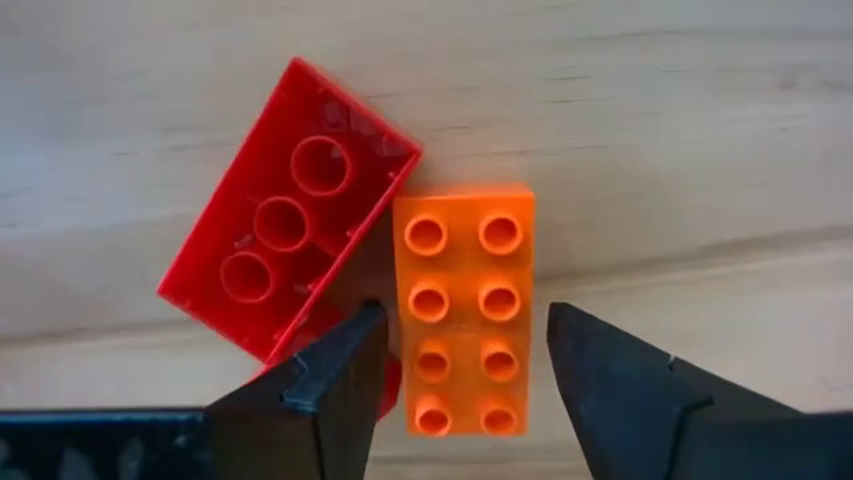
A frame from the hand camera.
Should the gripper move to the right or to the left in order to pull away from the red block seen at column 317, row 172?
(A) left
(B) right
B
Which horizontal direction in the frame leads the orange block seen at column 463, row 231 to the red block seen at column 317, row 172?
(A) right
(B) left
B
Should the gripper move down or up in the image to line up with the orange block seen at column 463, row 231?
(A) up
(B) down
A
